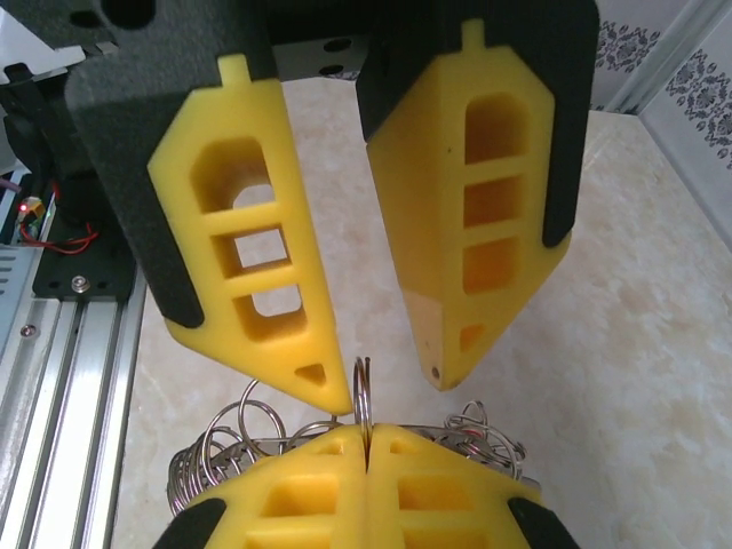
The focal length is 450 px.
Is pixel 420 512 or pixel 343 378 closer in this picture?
pixel 420 512

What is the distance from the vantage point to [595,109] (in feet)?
2.624

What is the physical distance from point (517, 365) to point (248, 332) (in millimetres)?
386

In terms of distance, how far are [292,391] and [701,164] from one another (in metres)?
0.811

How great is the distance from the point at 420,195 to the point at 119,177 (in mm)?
49

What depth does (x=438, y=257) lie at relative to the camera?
8.0 centimetres

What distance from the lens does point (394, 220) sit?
106 millimetres

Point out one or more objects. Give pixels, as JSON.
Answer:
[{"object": "keyring", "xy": [364, 395]}]

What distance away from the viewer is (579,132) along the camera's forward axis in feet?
0.245

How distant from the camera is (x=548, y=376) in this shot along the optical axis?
1.384 feet

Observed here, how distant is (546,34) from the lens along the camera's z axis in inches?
2.63

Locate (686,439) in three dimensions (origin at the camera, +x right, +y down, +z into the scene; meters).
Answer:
(0.301, 0.151, 0.417)

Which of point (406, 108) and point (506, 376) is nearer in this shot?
point (406, 108)

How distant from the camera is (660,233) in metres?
0.578

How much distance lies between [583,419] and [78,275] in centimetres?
45.6

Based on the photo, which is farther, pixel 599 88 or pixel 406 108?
pixel 599 88

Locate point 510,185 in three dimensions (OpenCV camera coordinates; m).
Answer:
(0.026, -0.017, 0.080)

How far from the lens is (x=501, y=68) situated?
2.66 inches
